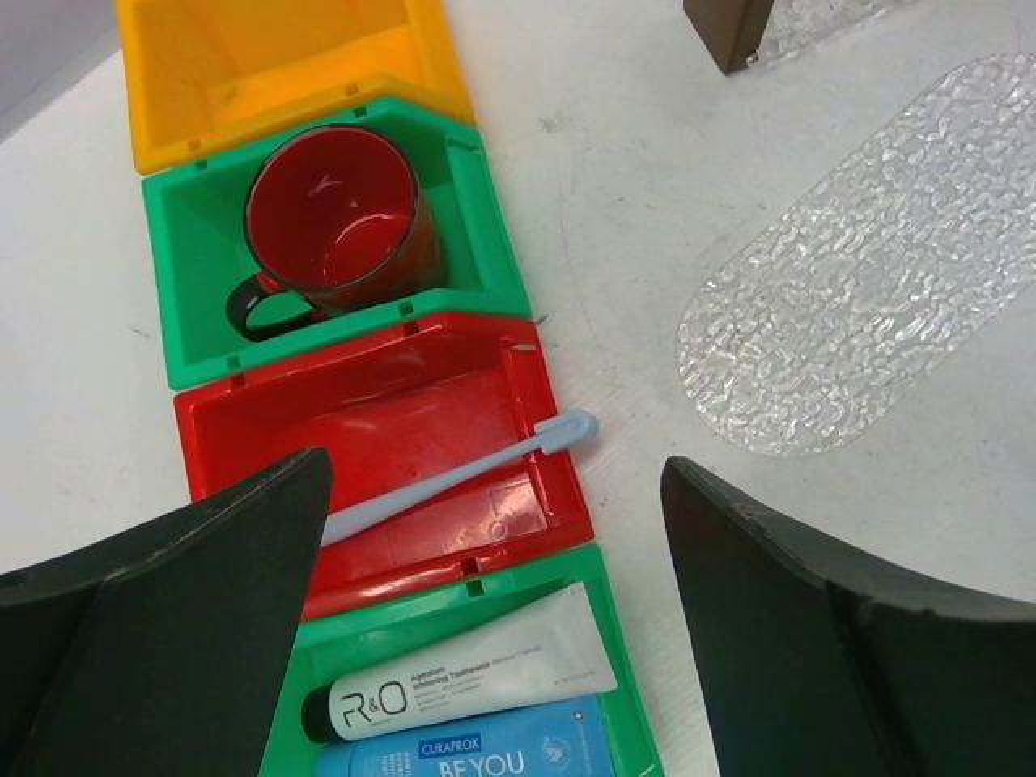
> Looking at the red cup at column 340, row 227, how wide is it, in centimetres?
9.0cm
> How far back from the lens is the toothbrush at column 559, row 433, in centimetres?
30.6cm
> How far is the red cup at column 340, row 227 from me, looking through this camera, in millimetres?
380mm
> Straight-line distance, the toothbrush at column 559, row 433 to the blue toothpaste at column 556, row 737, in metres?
0.140m
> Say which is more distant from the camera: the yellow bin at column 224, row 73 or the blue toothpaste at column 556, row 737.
The yellow bin
